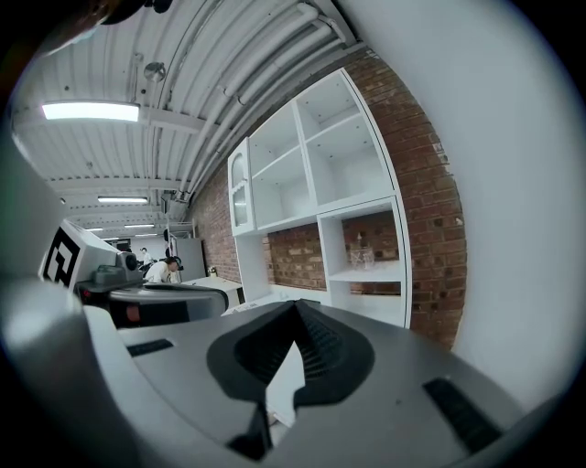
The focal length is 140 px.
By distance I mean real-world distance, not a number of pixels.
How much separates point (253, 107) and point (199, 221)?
103.74 inches

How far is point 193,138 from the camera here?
164.5cm

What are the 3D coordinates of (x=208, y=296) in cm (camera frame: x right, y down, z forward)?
(-8.0, 5.8, 10.8)

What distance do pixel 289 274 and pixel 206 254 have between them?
226.5 cm

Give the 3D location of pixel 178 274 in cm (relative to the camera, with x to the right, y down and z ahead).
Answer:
(-223.1, 79.6, 211.9)

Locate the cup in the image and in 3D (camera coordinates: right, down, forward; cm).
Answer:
(360, 253), at (24.3, 7.7, 48.6)

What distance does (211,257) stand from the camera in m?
2.305

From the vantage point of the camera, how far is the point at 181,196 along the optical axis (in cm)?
275.8

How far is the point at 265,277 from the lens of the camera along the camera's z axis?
113.0 centimetres

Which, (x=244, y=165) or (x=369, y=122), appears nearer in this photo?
(x=369, y=122)

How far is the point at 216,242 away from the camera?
2060mm

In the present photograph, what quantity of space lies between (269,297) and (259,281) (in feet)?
0.491

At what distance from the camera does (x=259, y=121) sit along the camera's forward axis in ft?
4.152

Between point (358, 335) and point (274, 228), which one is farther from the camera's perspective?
point (274, 228)

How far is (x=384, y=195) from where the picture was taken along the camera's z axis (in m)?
0.378

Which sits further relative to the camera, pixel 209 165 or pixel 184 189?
pixel 184 189

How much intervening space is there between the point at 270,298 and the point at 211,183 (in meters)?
2.211

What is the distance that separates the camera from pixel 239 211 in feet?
2.978
